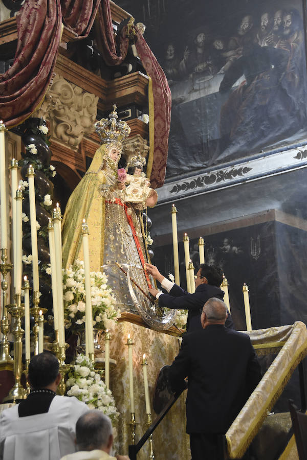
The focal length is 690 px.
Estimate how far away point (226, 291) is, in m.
6.545
